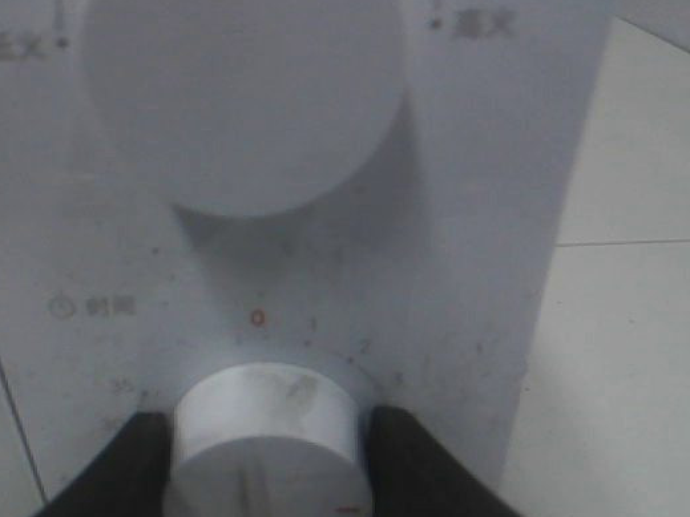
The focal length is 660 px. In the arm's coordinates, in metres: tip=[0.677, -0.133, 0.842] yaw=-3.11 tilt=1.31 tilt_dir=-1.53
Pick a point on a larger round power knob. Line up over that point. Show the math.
Larger round power knob: pixel (245, 91)
Going straight down, the gripper lands at: (265, 457)
Gap right in the image ≈ -0.001 m
Gap up in the image ≈ -0.005 m (measured parallel to the ground, though from here the point appears above the landing spot)
Image right, in the arm's axes = (cos(yaw), sin(yaw)) = (cos(-3.11), sin(-3.11)) = (-1.000, -0.032)
Image up, in the arm's axes = (-sin(yaw), cos(yaw)) = (0.032, -1.000)
Move = gap right × image right + gap up × image up = -0.001 × (-1.000, -0.032) + (-0.005) × (0.032, -1.000) = (0.001, 0.005) m
New position = tip + move = (0.677, -0.133) + (0.001, 0.005) = (0.678, -0.128) m
Length of the move = √(0.001² + 0.005²) = 0.005 m
Lined up already (within 0.02 m)? 0.005 < 0.02, so yes
